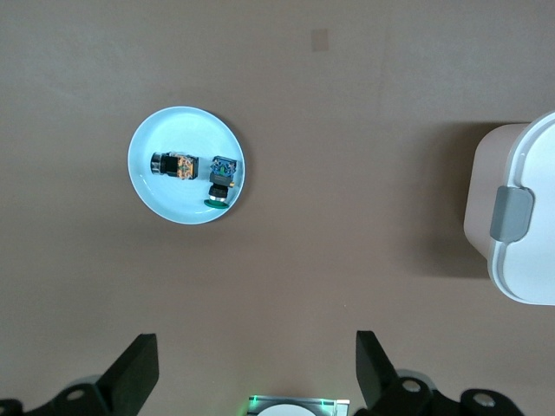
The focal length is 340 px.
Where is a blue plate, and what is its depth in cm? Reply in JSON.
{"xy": [178, 201], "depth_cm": 55.0}
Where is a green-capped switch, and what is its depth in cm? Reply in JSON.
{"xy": [221, 184], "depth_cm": 51.3}
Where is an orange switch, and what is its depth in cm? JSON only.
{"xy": [172, 165], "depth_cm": 50.6}
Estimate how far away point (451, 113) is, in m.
0.50
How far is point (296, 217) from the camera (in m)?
0.55
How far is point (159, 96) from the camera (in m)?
0.51
